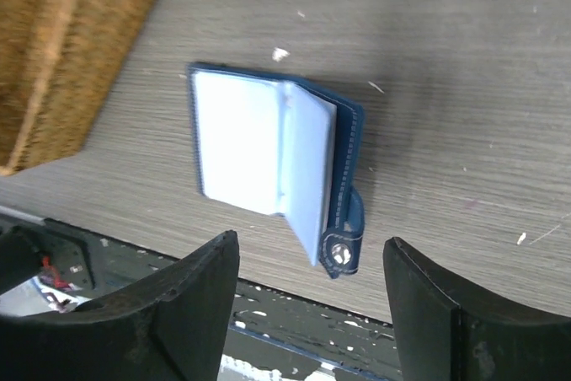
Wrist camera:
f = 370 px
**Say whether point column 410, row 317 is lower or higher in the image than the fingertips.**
lower

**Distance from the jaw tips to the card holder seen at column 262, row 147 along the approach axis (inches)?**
4.0

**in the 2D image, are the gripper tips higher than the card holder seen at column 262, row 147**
no

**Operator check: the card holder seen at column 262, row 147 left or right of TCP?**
left

